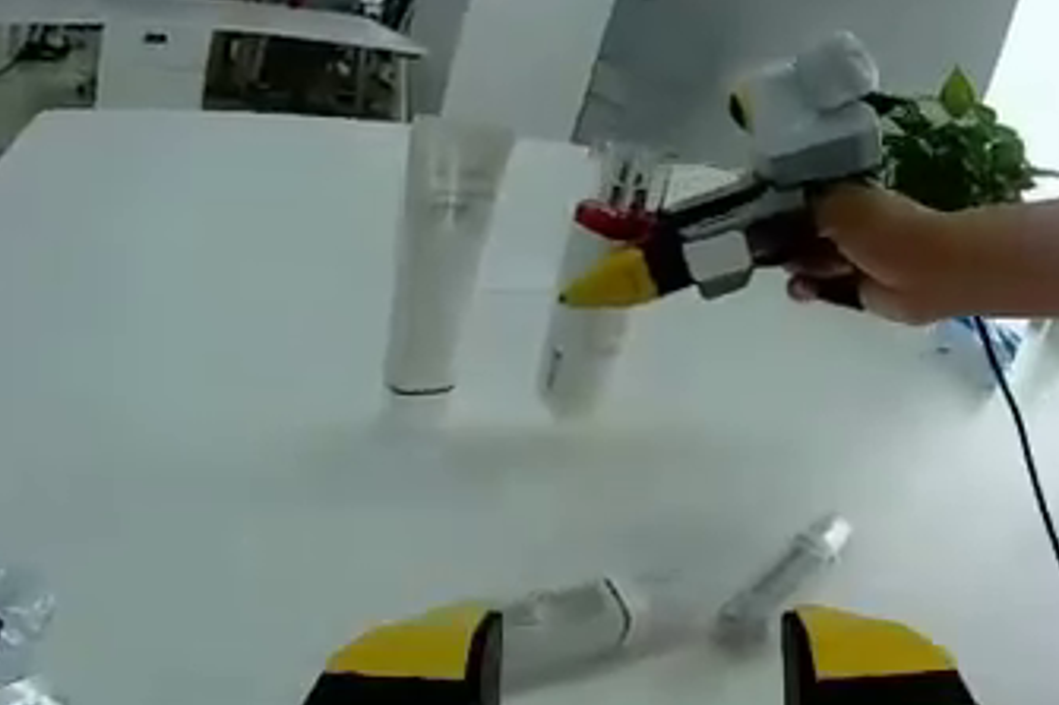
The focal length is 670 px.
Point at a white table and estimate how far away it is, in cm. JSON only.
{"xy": [131, 425], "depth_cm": 28.9}
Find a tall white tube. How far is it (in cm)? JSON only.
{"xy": [434, 267], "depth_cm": 33.9}
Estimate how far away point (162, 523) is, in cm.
24.7
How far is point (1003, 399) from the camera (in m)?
0.724
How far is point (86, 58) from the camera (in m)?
3.145
